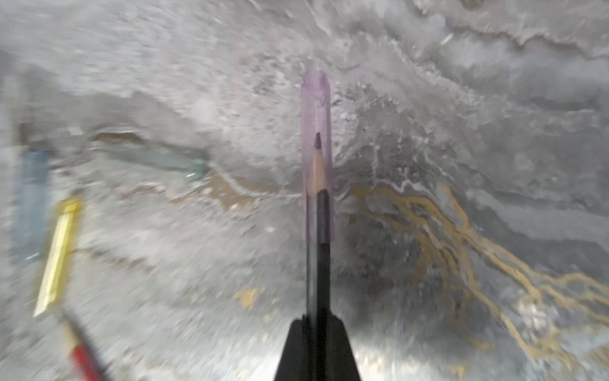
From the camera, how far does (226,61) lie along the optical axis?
131mm

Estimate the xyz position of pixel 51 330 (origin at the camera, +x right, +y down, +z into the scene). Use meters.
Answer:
(-0.118, 0.060, 0.164)

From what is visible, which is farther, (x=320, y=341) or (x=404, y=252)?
(x=404, y=252)

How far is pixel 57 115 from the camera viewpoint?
0.155 m

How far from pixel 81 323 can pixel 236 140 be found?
0.109m

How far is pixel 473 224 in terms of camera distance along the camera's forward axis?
111 mm

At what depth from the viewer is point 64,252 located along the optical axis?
15.9 centimetres

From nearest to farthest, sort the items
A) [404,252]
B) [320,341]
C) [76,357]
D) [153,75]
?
[320,341]
[404,252]
[153,75]
[76,357]

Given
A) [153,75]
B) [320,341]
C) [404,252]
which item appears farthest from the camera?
[153,75]

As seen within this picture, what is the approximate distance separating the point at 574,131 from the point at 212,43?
140 mm

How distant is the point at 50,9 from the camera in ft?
0.498

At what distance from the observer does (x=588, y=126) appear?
0.099 m

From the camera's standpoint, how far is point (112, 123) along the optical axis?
14.7 cm

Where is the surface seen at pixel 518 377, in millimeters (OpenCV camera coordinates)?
(75, 61, 112)

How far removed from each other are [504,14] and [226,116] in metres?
0.111

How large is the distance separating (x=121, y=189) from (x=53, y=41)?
0.246 feet

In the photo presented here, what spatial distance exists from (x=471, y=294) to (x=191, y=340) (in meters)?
0.115

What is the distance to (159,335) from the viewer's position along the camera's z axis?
0.488 ft

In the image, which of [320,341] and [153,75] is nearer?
[320,341]

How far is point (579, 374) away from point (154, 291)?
16.4 cm

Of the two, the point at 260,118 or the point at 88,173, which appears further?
the point at 88,173

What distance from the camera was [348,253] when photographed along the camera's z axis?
4.87 inches

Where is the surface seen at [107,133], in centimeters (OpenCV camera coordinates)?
(-8.9, -2.5, 14.8)
